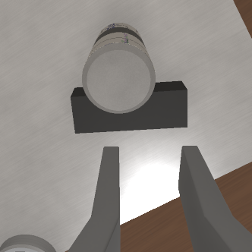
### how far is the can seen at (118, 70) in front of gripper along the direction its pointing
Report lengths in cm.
10.8 cm

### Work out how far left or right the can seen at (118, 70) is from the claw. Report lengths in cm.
1.0 cm left

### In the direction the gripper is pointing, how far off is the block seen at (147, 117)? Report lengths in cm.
19.8 cm

